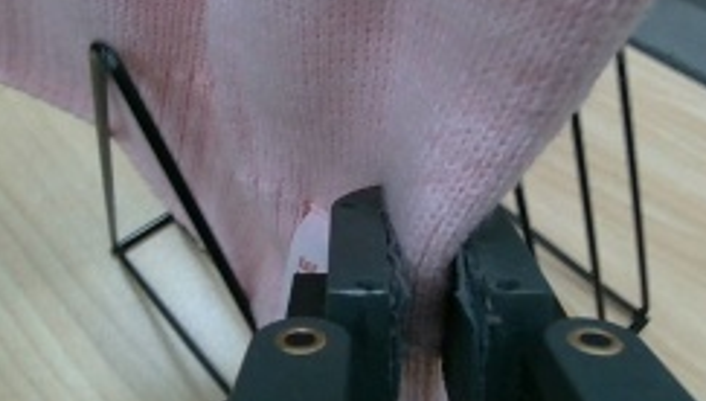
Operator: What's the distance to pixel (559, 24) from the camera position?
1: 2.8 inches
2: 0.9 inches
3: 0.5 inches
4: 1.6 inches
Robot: 1
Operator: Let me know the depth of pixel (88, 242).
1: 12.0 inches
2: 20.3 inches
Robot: 1
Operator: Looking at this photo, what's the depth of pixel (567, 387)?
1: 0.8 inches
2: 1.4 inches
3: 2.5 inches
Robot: 3
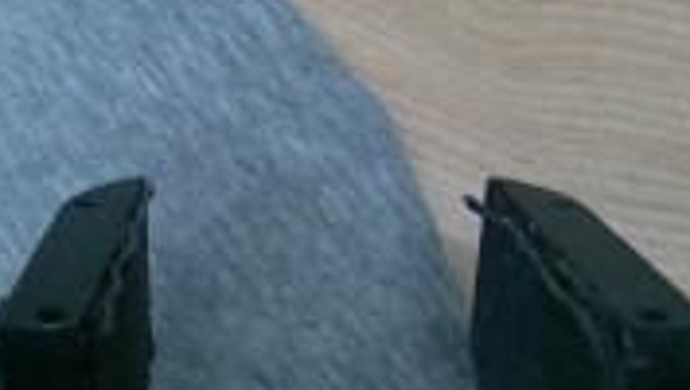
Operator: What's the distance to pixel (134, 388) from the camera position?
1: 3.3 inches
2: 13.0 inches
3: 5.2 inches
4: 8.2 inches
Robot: 1
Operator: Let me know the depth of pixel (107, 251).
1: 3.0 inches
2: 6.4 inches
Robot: 1
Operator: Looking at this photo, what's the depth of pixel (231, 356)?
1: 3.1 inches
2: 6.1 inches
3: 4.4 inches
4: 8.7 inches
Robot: 3
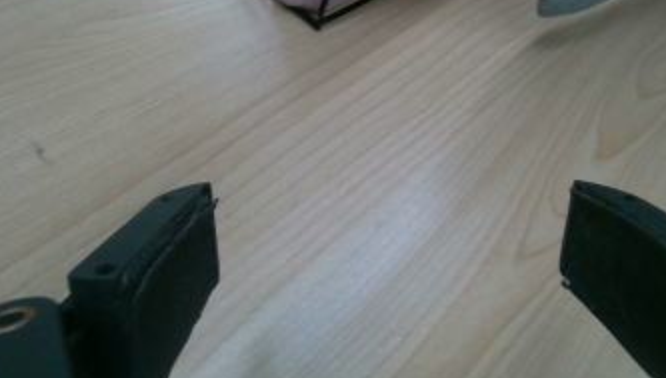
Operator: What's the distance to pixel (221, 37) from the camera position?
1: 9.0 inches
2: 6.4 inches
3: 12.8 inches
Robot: 1
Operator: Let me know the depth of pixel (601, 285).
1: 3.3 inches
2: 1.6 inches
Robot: 1
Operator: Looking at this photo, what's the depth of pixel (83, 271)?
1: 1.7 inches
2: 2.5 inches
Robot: 2
